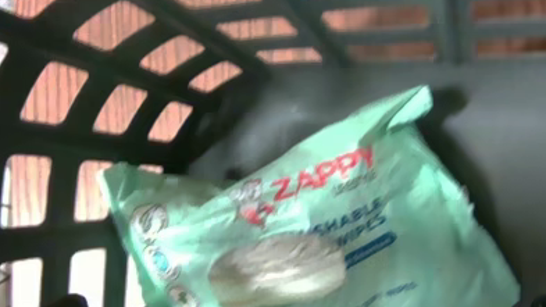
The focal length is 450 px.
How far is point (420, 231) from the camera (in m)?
0.137
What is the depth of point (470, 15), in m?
0.109
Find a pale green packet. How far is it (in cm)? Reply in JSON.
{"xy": [360, 188], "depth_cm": 12.9}
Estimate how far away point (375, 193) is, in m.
0.131
